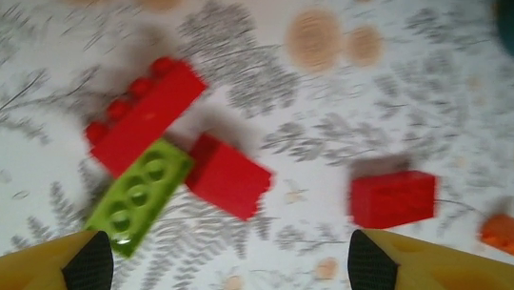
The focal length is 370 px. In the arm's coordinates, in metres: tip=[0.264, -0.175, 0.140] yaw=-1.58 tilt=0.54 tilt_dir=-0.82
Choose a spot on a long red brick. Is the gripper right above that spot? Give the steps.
Long red brick: pixel (147, 113)
Where the gripper would land: (142, 159)
Offset right in the image: about -0.001 m
Offset up in the image: about 0.026 m
Image right, in the arm's axes = (cos(yaw), sin(yaw)) = (cos(-1.58), sin(-1.58)) = (-0.009, -1.000)
Image up, in the arm's axes = (-sin(yaw), cos(yaw)) = (1.000, -0.009)
Move = offset right * image right + offset up * image up = -0.001 * (-0.009, -1.000) + 0.026 * (1.000, -0.009) = (0.026, 0.001) m
Goal = tip + move = (0.264, -0.175) + (0.026, 0.001) = (0.290, -0.174) m
Length of the move = sqrt(0.026^2 + 0.001^2) = 0.026 m
Lined up (within 0.02 m)? 0.026 >= 0.02, so no
